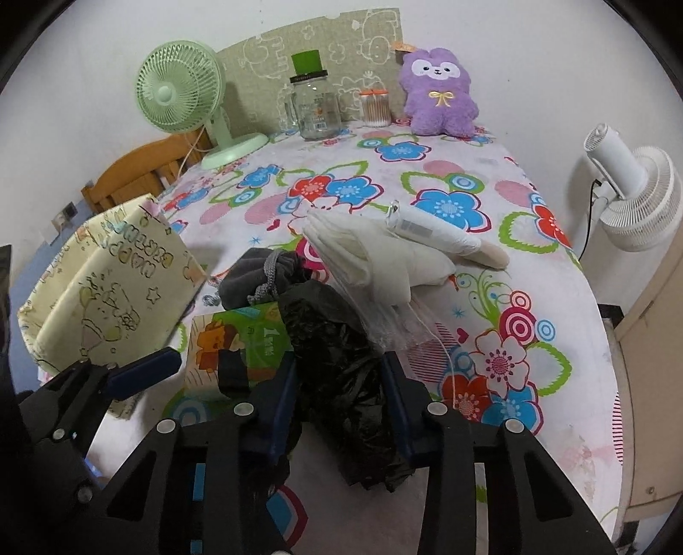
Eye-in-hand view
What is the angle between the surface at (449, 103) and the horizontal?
58°
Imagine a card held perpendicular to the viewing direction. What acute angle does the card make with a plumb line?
45°
